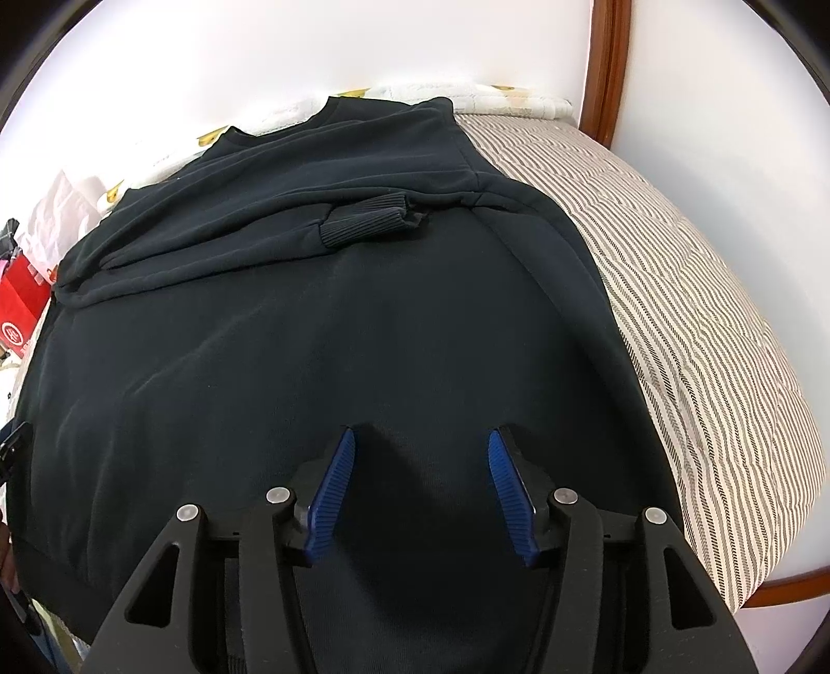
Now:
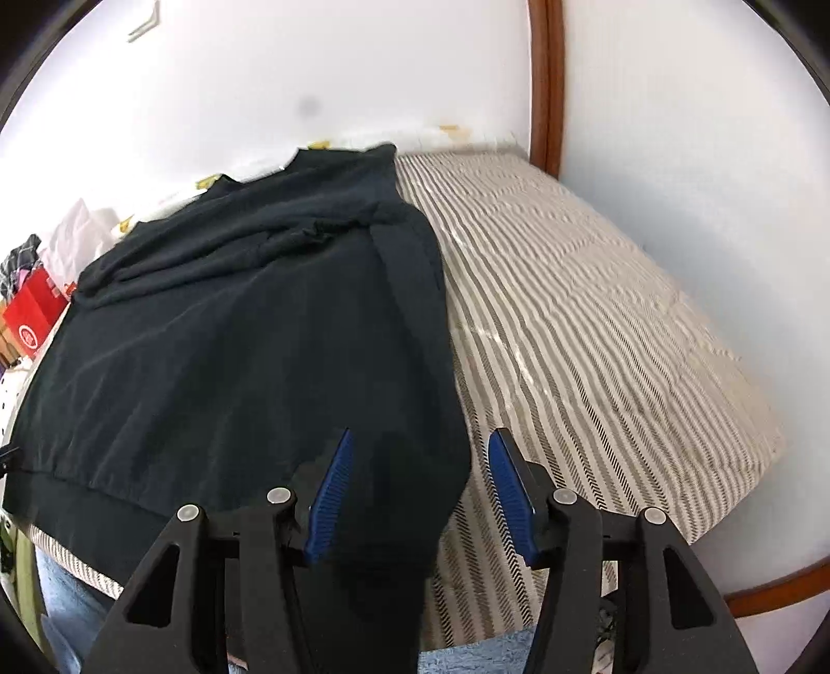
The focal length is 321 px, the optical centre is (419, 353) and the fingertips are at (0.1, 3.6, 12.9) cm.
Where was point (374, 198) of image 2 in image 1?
[470, 169]
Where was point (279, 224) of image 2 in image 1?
[341, 195]
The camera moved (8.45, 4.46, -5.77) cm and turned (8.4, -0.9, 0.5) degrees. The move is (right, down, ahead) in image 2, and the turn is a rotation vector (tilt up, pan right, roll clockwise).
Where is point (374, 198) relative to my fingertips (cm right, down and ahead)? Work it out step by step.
Match in image 1: (470, 169)
Lens distortion: too large to triangulate
Depth by eye: about 27.7 cm
Right of the camera: about -4.3 cm
Down from the camera: about -14.7 cm
Offset = (right, down, depth) - fingertips = (-4.3, -14.7, 27.7) - (0.1, 3.6, 12.9) = (-4.4, -18.3, 14.8) cm
Between the fingers? no
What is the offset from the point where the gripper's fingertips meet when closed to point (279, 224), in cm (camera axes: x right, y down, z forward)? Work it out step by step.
Match in image 1: (341, 195)
Lens distortion: too large to triangulate
Depth by eye: about 26.5 cm
Right of the camera: about -13.3 cm
Down from the camera: about -12.2 cm
Offset = (right, down, depth) - fingertips = (-13.3, -12.2, 26.5) - (0.1, 3.6, 12.9) = (-13.4, -15.8, 13.6) cm
Between the fingers? no
